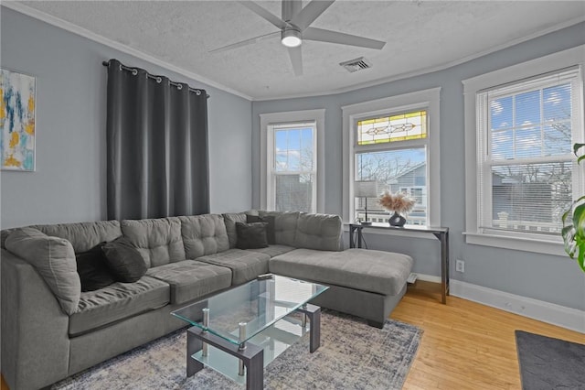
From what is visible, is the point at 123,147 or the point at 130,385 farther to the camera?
the point at 123,147

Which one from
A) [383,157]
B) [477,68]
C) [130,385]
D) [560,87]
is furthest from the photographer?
[383,157]

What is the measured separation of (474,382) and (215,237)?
277cm

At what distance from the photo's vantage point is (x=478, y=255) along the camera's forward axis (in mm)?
3217

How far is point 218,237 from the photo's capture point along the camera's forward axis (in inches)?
139

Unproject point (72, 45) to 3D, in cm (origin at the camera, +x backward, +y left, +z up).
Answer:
(-270, 207, 141)

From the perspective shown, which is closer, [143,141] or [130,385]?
[130,385]

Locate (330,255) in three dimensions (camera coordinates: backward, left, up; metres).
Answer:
(-3.22, -0.43, -0.68)

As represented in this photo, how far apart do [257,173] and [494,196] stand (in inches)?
130

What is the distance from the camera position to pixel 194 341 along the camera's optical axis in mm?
1833

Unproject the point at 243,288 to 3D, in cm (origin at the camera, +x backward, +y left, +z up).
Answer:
(-238, 41, -78)

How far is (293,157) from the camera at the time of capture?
4664mm

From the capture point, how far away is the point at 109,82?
291 centimetres

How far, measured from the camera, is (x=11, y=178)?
2.36m

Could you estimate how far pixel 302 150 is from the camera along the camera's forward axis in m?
4.62

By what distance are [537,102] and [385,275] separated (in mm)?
2321

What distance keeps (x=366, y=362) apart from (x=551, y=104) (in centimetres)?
295

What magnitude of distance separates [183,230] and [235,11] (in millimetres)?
2234

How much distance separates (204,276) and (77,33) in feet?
8.48

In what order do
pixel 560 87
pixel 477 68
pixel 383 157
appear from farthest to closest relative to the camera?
pixel 383 157, pixel 477 68, pixel 560 87

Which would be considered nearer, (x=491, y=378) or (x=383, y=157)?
(x=491, y=378)

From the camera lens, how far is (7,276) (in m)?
1.75

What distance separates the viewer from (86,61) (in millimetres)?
2797
